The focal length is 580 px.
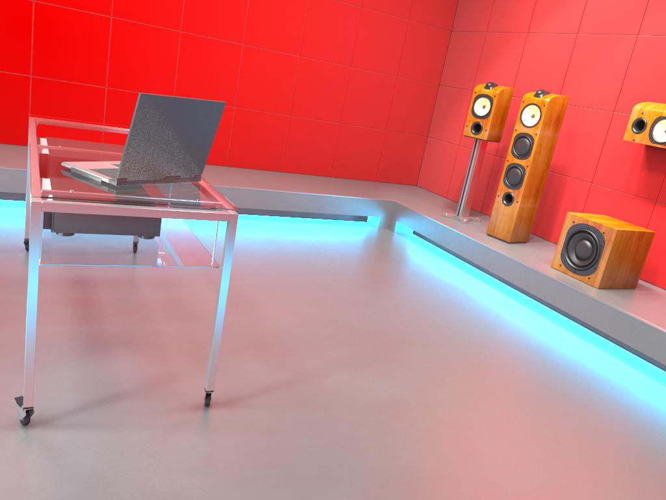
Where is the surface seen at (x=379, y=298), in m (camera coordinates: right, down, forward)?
(0.26, 0.27, 3.23)

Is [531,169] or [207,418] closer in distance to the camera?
[207,418]

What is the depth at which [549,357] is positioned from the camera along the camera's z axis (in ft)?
9.42

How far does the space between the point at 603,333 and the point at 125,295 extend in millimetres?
2595

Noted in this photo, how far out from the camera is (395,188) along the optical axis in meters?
5.47

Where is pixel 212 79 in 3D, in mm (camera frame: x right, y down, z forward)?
(-969, -1371, 4631)

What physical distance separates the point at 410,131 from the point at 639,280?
2.64 metres

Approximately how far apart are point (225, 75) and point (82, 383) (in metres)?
3.31

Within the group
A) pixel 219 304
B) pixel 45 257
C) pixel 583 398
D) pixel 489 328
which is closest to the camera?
pixel 45 257

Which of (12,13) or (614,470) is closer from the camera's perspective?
(614,470)

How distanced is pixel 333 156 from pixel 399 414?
357 cm

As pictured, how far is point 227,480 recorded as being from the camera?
161 centimetres

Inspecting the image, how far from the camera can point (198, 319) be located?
100 inches

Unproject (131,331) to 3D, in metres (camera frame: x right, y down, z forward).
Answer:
(-0.82, 0.33, 2.33)

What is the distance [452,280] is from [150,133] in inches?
102

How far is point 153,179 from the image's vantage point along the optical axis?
1.80 meters

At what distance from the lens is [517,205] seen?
13.0 ft

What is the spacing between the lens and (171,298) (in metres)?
2.71

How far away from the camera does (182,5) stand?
171 inches

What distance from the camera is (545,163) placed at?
397 cm

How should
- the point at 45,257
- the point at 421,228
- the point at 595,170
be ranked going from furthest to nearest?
the point at 421,228
the point at 595,170
the point at 45,257

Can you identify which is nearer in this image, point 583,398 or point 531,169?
point 583,398

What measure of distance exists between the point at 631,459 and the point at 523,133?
7.88ft
